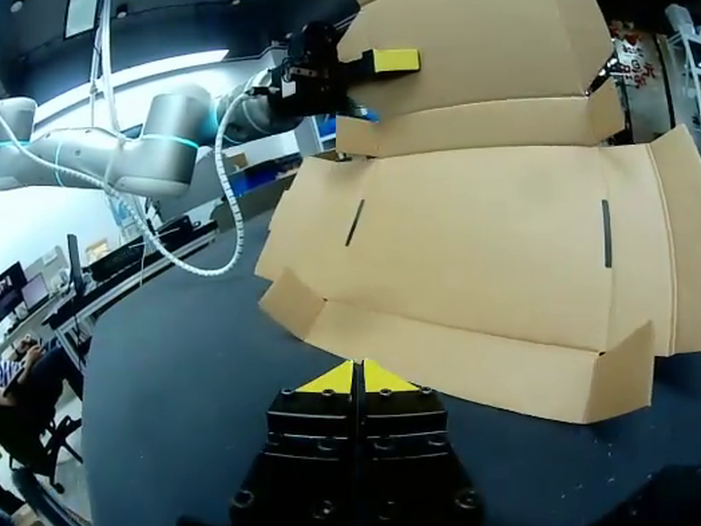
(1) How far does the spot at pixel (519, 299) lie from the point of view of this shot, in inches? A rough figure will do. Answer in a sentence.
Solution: The spot at pixel (519, 299) has a depth from the camera of 5 inches.
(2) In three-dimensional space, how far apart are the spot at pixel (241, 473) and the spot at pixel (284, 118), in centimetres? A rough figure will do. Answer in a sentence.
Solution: Between the spot at pixel (241, 473) and the spot at pixel (284, 118), the distance is 35 centimetres.
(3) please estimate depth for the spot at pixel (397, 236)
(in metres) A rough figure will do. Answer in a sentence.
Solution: The estimated depth of the spot at pixel (397, 236) from the camera is 0.20 metres.
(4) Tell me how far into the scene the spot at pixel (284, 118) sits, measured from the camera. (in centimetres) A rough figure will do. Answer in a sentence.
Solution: The distance between the lens and the spot at pixel (284, 118) is 31 centimetres.
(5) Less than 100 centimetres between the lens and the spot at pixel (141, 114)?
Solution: Nope
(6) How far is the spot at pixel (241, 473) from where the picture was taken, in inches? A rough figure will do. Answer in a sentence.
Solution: From where the picture was taken, the spot at pixel (241, 473) is about 4 inches away.
